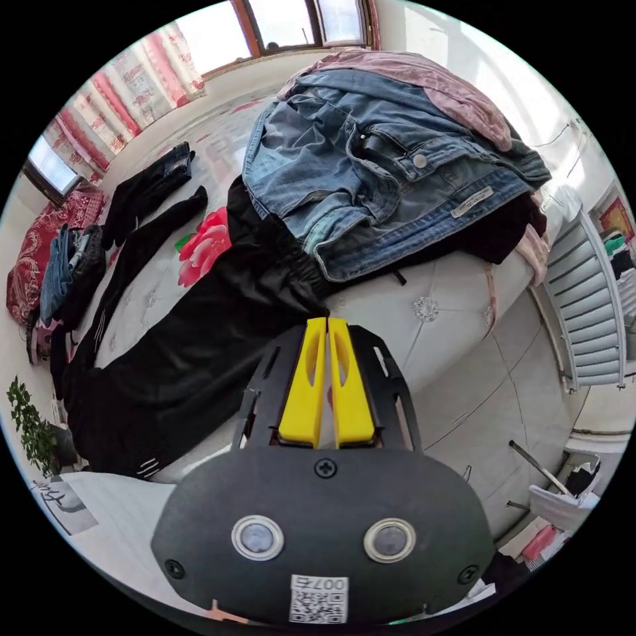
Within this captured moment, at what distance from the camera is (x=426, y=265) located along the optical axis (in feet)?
0.770

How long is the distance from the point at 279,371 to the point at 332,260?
182 mm

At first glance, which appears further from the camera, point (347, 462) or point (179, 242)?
point (179, 242)

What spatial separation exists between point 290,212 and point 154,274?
33.9 centimetres

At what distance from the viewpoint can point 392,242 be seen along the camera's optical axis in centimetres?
21.6

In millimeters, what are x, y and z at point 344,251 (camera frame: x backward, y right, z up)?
(-229, 33, 95)

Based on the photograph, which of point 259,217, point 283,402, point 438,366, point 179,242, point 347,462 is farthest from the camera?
point 179,242

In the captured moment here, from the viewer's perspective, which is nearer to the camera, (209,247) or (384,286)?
(384,286)

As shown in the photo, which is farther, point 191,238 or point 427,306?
point 191,238

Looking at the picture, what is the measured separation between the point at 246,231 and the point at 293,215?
8.0 cm

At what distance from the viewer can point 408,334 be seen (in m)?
0.219

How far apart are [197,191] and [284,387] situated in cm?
51.7

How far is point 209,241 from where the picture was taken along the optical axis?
0.301 m

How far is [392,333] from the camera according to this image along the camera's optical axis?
221 mm

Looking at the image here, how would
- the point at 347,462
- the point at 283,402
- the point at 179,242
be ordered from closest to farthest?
the point at 347,462, the point at 283,402, the point at 179,242

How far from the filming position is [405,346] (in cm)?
21.6

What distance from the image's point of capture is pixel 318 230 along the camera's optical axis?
20.8 cm

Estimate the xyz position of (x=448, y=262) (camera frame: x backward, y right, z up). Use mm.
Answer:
(-232, 196, 95)

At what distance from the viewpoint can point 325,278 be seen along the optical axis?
0.226 m

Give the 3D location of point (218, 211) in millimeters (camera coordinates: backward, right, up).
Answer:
(-322, -215, 242)

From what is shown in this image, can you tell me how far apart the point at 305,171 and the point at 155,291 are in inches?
15.00

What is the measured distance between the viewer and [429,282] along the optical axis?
229 mm
